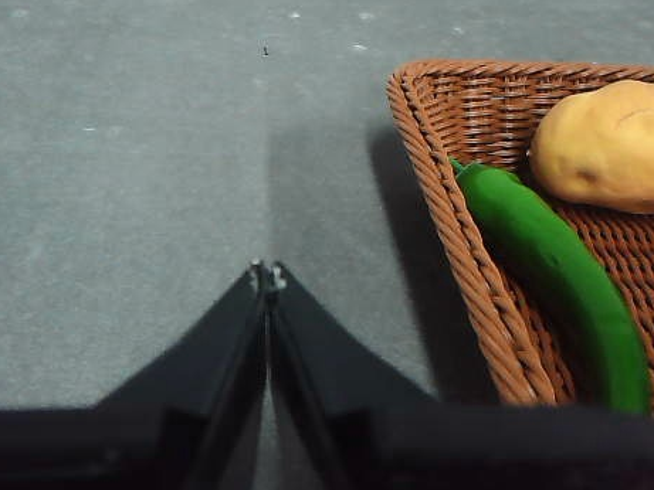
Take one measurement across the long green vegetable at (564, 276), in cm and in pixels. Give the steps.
Actual size: about 3.0 cm
Edges: (533, 297), (595, 257)
Size in pixels = sqrt((595 - 533)^2 + (297 - 257)^2) = 74 px
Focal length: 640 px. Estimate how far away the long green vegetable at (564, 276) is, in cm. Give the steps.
Depth = focal length * actual size / size in pixels = 640 * 3.0 / 74 = 25.9 cm
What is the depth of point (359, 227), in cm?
33.4
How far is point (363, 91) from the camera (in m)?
0.46
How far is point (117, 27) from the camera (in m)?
0.54
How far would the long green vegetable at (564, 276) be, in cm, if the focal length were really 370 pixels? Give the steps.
Depth = focal length * actual size / size in pixels = 370 * 3.0 / 74 = 15.0 cm
